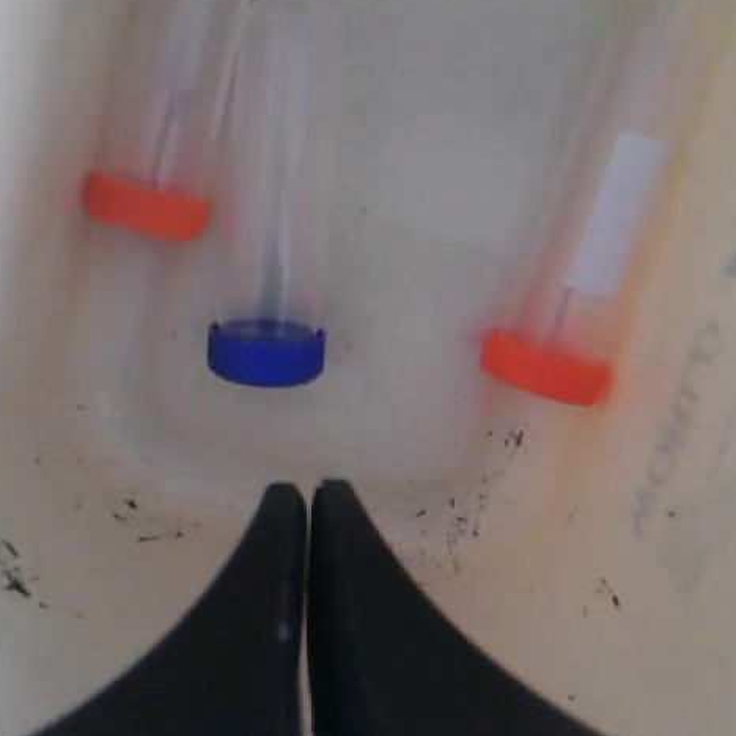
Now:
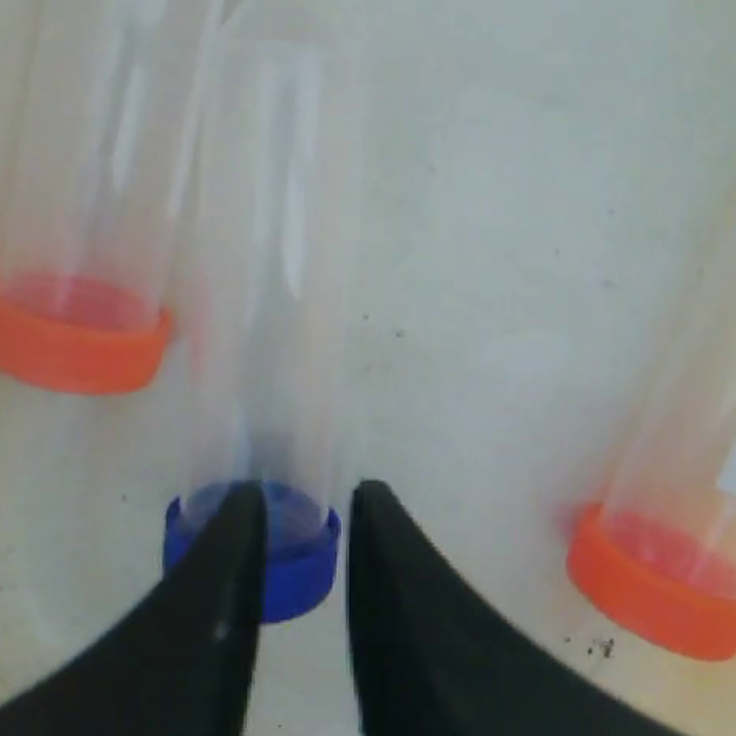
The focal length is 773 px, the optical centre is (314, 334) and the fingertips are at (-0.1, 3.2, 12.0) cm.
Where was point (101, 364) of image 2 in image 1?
[170, 213]
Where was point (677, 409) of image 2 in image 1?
[548, 246]
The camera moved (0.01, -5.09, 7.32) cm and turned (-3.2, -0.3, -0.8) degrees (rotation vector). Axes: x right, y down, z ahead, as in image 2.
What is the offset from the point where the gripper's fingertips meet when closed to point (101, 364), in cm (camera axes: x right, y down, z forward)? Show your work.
In image 1: (170, 213)
Lens distortion: small
Without the rotation = (170, 213) rotated by (3.2, 0.3, 0.8) degrees = (175, 166)
Parallax in y = 166 - 364 = -198 px
Pixels from centre = 166 - 334 = -168 px
Depth = (focal length * move down - pixels from centre * move ahead) / parallax = (773 * (-5.09) - (-168) * 7.32) / (-198) = (-3934.57 - (-1229.76)) / (-198) = -2704.81 / (-198) = 13.7 cm
Right of the camera = (x - centre x) * depth / focal length = (101 - 314) * 13.7 / 773 = -3.8 cm
Down from the camera = (y - centre y) * depth / focal length = (364 - 334) * 13.7 / 773 = 0.5 cm
Offset = (right, down, depth) - fingertips = (-3.8, 0.5, 13.7) - (-0.1, 3.2, 12.0) = (-3.7, -2.7, 1.7) cm
Between the fingers? no
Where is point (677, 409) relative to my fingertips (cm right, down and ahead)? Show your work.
In image 1: (548, 246)
Lens distortion: small
Without the rotation = (548, 246) rotated by (3.2, 0.3, 0.8) degrees = (556, 205)
Parallax in y = 205 - 409 = -204 px
Pixels from centre = 205 - 334 = -129 px
Depth = (focal length * move down - pixels from centre * move ahead) / parallax = (773 * (-5.09) - (-129) * 7.32) / (-204) = (-3934.57 - (-944.28)) / (-204) = -2990.29 / (-204) = 14.7 cm
Right of the camera = (x - centre x) * depth / focal length = (677 - 314) * 14.7 / 773 = 6.9 cm
Down from the camera = (y - centre y) * depth / focal length = (409 - 334) * 14.7 / 773 = 1.4 cm
Offset = (right, down, depth) - fingertips = (6.9, 1.4, 14.7) - (-0.1, 3.2, 12.0) = (7.0, -1.8, 2.7) cm
Between the fingers? no
